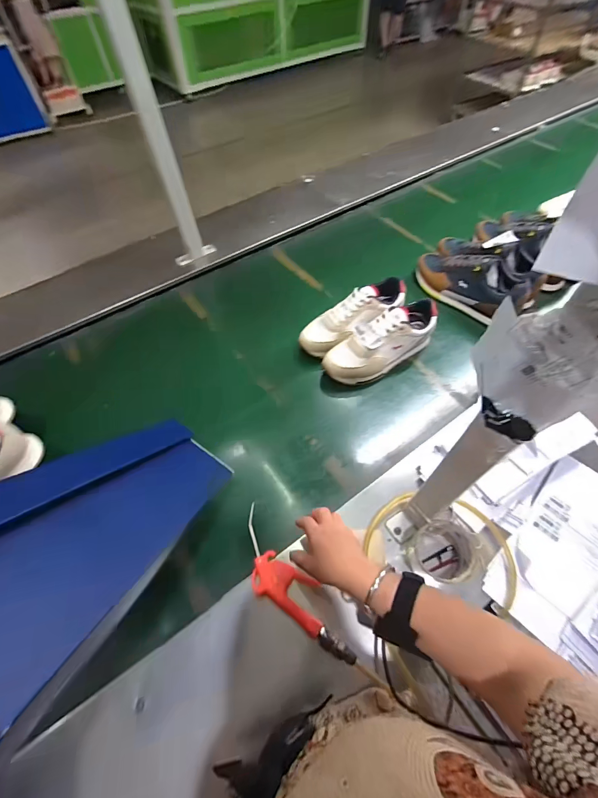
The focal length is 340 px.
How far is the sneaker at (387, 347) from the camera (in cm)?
76.0
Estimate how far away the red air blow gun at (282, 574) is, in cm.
51.7
